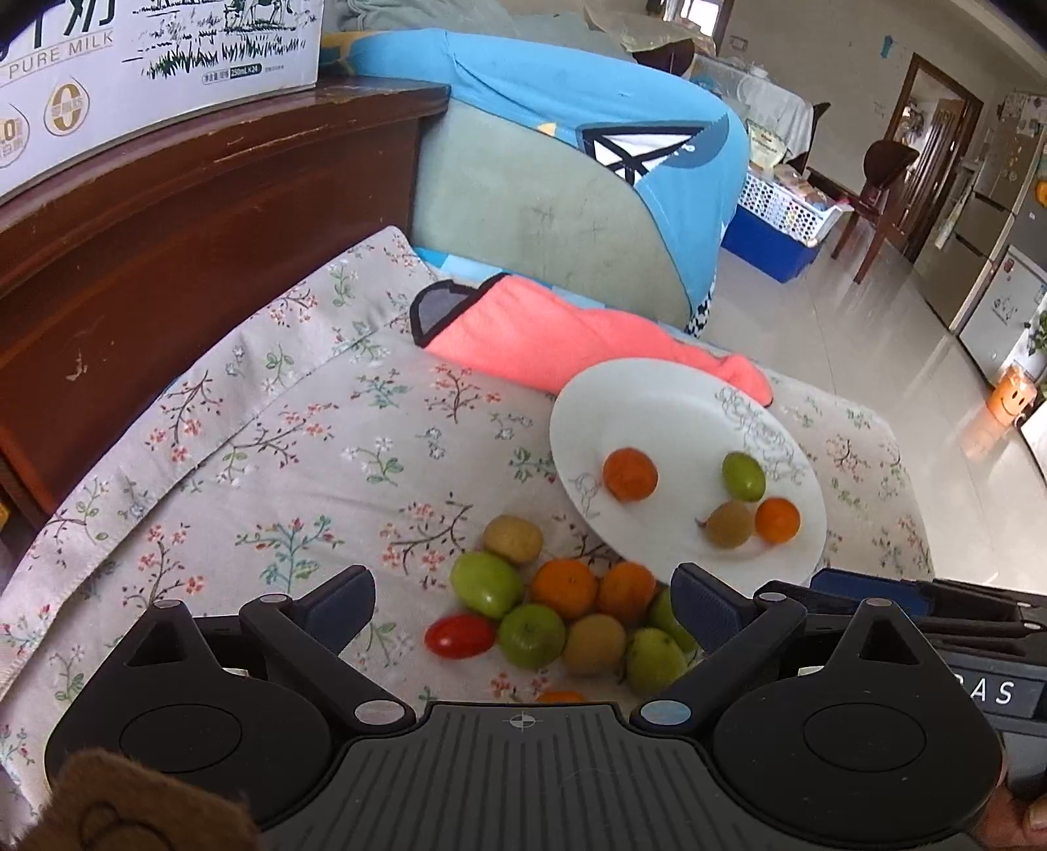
Prompt: Let's figure out how wide the green fruit located at 485,583 is.
Response: approx. 1.3 inches

Prompt: Which is farther out, the orange located at 565,586 or the white plate located at 674,412?
Response: the white plate

Prompt: What's the as-the-crow-flies distance from the orange located at 565,586 to the white plate located at 674,412?
Response: approx. 7.3 inches

Prompt: Give me the depth of the dark wooden headboard.
Response: approx. 7.5 inches

